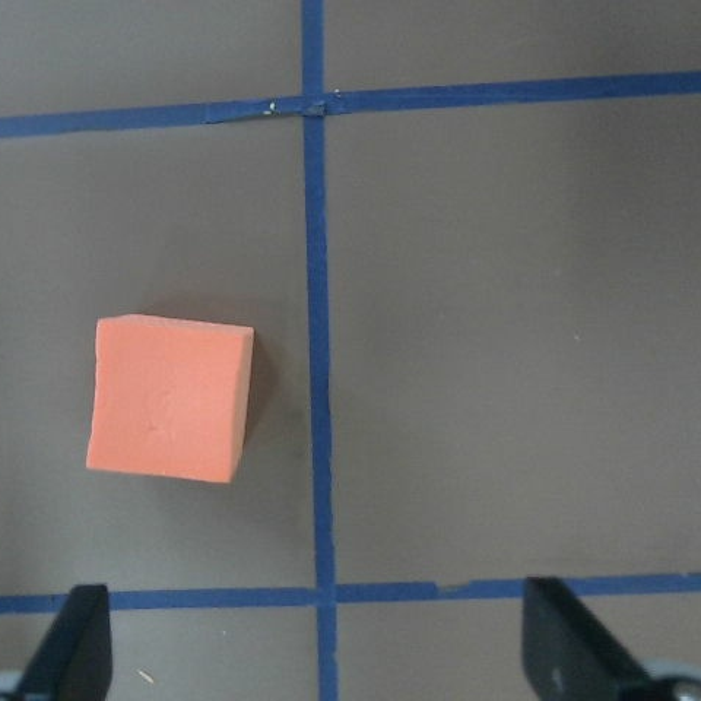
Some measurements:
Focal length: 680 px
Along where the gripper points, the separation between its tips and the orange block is 112 millimeters.
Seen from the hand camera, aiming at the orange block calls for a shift up.
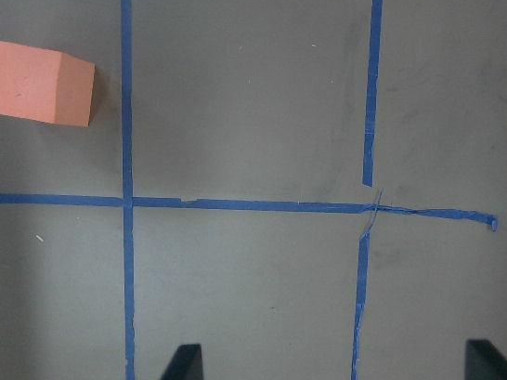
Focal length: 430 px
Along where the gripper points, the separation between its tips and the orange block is 218 millimeters.
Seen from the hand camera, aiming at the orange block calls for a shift up.
